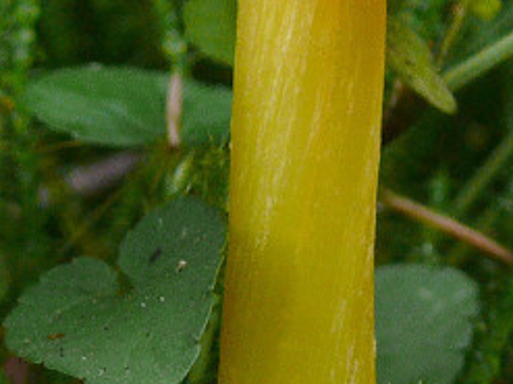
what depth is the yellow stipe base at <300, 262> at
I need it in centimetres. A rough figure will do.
approximately 14 centimetres
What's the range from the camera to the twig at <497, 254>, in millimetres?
approximately 177 millimetres
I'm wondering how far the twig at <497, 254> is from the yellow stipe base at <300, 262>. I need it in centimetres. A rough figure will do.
approximately 4 centimetres
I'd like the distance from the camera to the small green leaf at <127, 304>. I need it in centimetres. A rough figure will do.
approximately 15 centimetres
